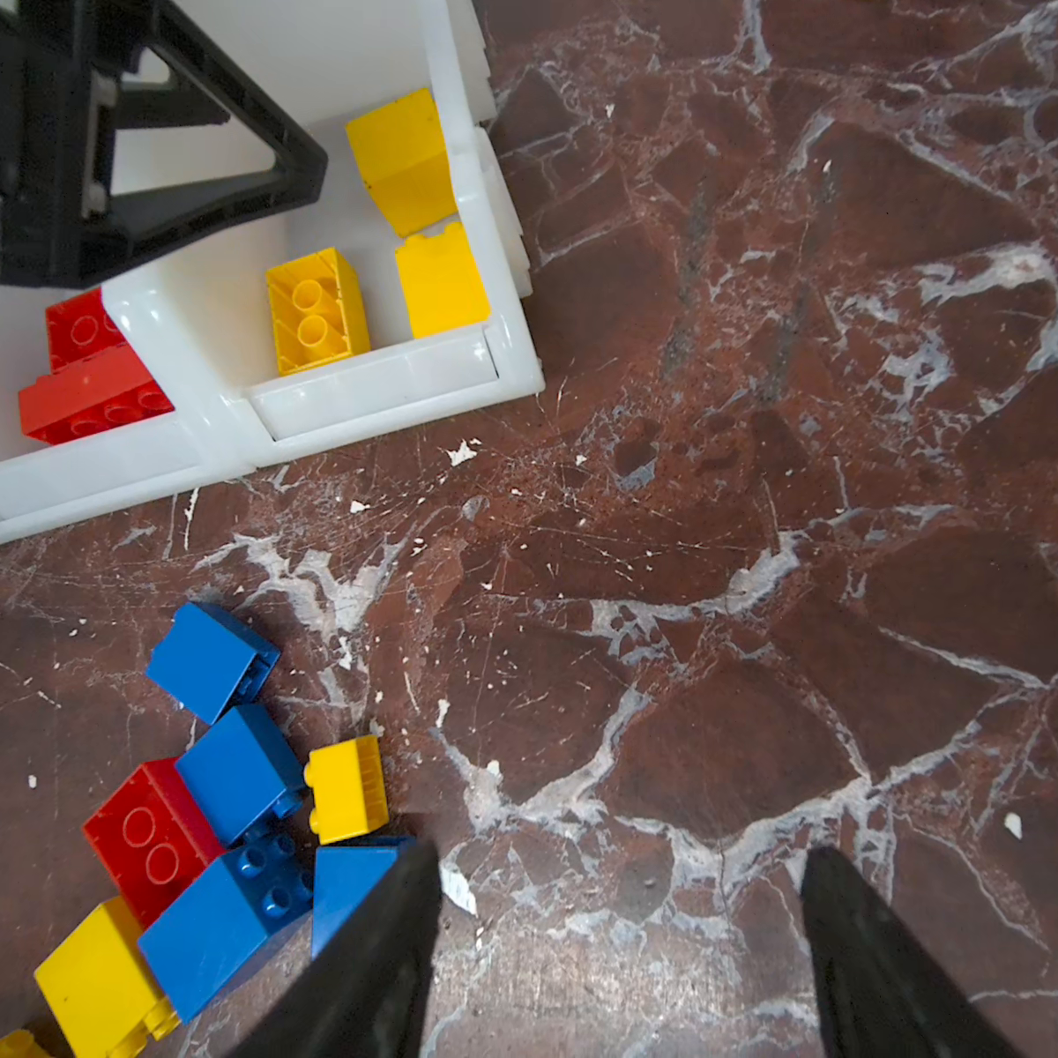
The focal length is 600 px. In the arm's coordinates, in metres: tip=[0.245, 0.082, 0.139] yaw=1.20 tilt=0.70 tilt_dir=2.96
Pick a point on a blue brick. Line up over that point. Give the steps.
Blue brick: at (214, 659)
Going straight down, the gripper lands at: (662, 756)
Error right in the picture ~ -0.176 m
Error up in the picture ~ 0.033 m
Picture right, in the arm's axes = (cos(yaw), sin(yaw)) = (cos(1.20), sin(1.20)) = (0.362, 0.932)
Picture up, in the arm's axes = (-sin(yaw), cos(yaw)) = (-0.932, 0.362)
Move = error right * picture right + error up * picture up = -0.176 * (0.362, 0.932) + 0.033 * (-0.932, 0.362) = (-0.094, -0.152) m
New position = tip + move = (0.245, 0.082) + (-0.094, -0.152) = (0.151, -0.070) m
Length of the move = sqrt((-0.094)**2 + (-0.152)**2) = 0.179 m
Lined up before moving (within 0.02 m)? 0.179 >= 0.02, so no
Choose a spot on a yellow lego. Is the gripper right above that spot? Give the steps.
Yellow lego: at (344, 769)
Going straight down, the gripper lands at: (662, 756)
Error right in the picture ~ -0.118 m
Error up in the picture ~ -0.004 m
Picture right, in the arm's axes = (cos(yaw), sin(yaw)) = (cos(1.20), sin(1.20)) = (0.362, 0.932)
Picture up, in the arm's axes = (-sin(yaw), cos(yaw)) = (-0.932, 0.362)
Move = error right * picture right + error up * picture up = -0.118 * (0.362, 0.932) + (-0.004) * (-0.932, 0.362) = (-0.039, -0.111) m
New position = tip + move = (0.245, 0.082) + (-0.039, -0.111) = (0.206, -0.029) m
Length of the move = sqrt((-0.039)**2 + (-0.111)**2) = 0.118 m
Lined up (within 0.02 m)? 0.118 >= 0.02, so no
